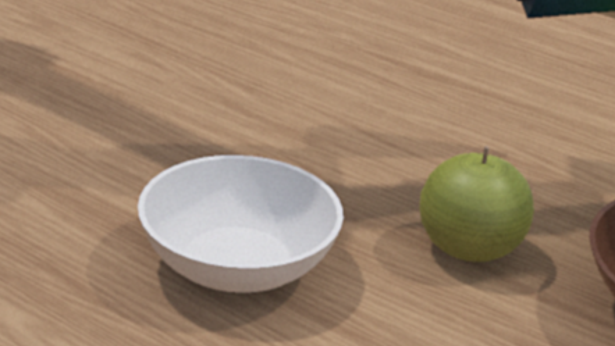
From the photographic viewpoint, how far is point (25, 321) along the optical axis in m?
0.603

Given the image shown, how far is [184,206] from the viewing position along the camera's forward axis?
67.9 cm

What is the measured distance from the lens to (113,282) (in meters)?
0.638

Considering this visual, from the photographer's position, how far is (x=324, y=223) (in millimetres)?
662

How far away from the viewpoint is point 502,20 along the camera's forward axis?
99.0 centimetres
